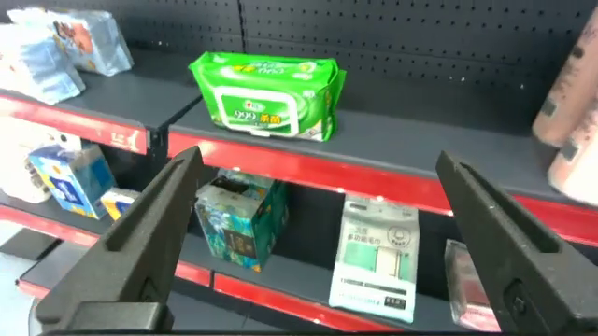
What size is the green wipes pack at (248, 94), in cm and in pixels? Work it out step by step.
True span ≈ 18.2 cm
Edges: (201, 92), (337, 100)
Span in pixels = √((337 − 201)² + (100 − 92)²) = 136 px
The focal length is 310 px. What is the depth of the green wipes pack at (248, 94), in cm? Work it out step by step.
Depth = focal length × true span ÷ span in pixels = 310 × 18.2 ÷ 136 = 41.5 cm
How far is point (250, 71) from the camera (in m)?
0.39
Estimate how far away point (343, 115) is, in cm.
48.9
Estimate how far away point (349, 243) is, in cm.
65.3
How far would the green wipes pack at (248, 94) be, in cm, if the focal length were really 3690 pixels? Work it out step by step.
Depth = focal length × true span ÷ span in pixels = 3690 × 18.2 ÷ 136 = 493.8 cm
